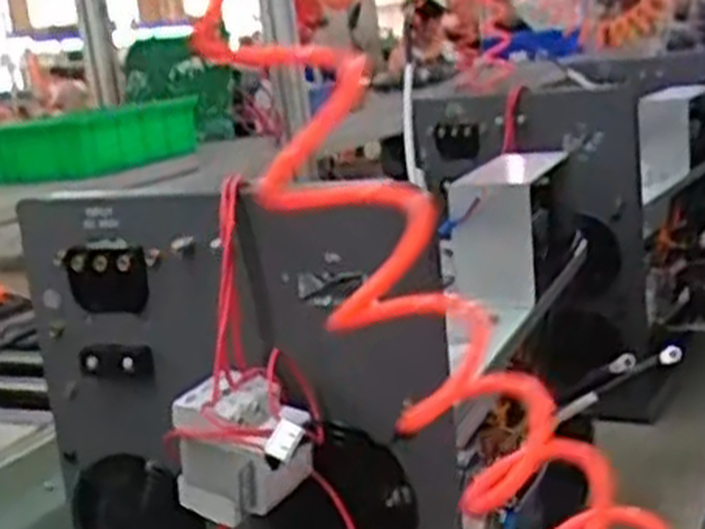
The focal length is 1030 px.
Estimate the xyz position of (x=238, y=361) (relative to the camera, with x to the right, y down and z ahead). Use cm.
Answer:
(-7.3, 6.3, 65.9)

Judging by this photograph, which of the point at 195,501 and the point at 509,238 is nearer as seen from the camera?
the point at 195,501

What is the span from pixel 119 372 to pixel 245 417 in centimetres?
13.8

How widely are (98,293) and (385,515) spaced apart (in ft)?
0.83

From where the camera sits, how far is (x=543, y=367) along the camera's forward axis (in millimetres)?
1254

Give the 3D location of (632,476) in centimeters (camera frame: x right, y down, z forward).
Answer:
(32.3, 24.5, 118.1)

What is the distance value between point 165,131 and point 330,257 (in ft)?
2.63

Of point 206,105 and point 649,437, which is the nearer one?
point 649,437

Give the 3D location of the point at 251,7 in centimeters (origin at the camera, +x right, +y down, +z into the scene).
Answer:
(-17.6, -44.7, 179.2)

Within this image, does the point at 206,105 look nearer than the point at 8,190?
No

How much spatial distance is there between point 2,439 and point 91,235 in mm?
1003

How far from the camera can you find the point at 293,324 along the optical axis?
65.7 centimetres

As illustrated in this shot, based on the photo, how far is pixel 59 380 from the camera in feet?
2.48

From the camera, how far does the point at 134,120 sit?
1357 millimetres

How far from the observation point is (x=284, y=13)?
1717 mm

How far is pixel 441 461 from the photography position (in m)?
0.69

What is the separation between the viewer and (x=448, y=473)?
2.259ft

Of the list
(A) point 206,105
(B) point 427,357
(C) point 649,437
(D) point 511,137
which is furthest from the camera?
(A) point 206,105

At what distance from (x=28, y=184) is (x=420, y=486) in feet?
2.61

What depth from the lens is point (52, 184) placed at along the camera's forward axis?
1.27m

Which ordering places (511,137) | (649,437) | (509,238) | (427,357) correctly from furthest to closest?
(511,137)
(649,437)
(509,238)
(427,357)

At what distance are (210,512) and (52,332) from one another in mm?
197

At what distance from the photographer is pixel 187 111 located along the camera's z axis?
1405 millimetres
